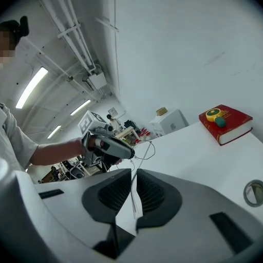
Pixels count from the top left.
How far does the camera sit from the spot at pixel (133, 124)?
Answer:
4.362 meters
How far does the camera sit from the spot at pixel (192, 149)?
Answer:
0.289 meters
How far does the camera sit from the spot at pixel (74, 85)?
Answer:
2.345 meters
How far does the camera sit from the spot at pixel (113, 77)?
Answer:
2.358 meters
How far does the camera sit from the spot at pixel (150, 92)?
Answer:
1.064 meters
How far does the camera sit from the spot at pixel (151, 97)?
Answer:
1.156 meters
